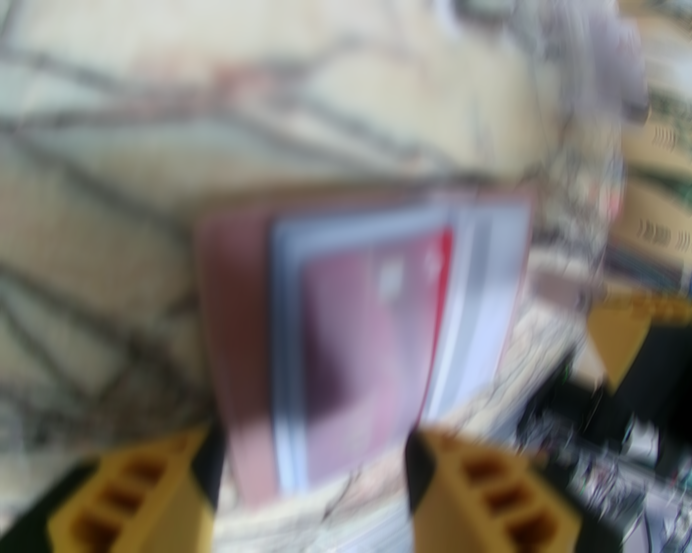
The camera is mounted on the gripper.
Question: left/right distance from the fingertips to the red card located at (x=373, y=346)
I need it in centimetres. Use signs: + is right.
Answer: 2.3

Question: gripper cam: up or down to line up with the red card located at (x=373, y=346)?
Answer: up

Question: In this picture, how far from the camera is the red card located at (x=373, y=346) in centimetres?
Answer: 10.0

